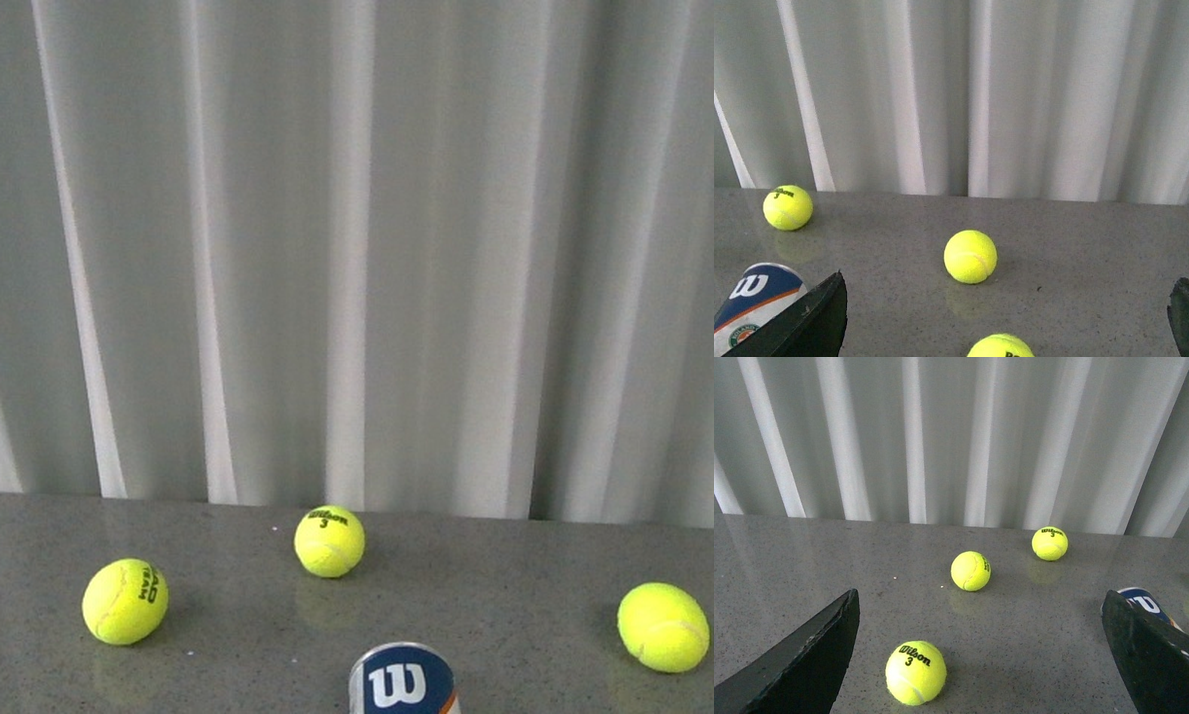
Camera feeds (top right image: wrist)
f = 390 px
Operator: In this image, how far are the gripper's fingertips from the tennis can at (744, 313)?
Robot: around 34.4 cm
